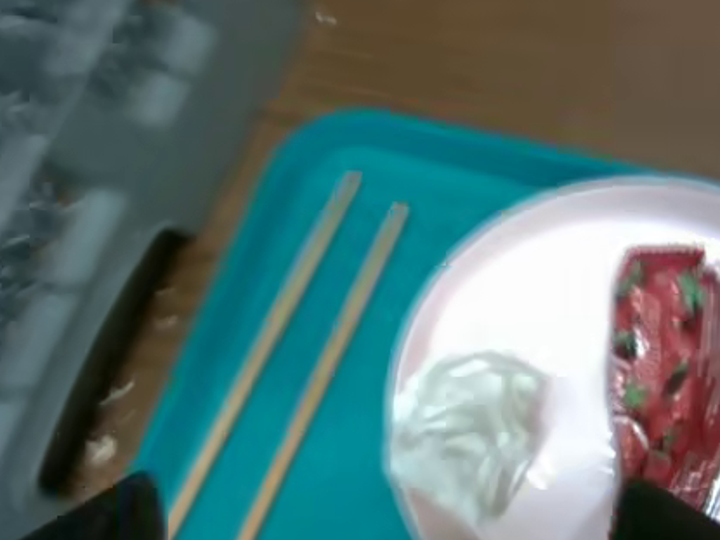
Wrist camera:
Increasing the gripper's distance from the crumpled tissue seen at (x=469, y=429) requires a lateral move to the left.
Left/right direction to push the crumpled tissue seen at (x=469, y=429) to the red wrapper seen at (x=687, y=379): right.
